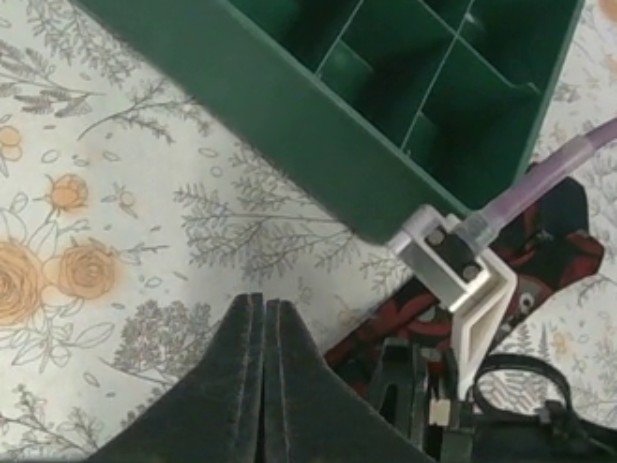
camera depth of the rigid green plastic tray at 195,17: 15.0 inches
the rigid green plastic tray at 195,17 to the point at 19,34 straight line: 3.6 inches
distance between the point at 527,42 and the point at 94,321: 13.1 inches
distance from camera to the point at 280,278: 17.1 inches
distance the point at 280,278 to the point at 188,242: 2.2 inches
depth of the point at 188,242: 16.2 inches
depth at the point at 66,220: 14.9 inches
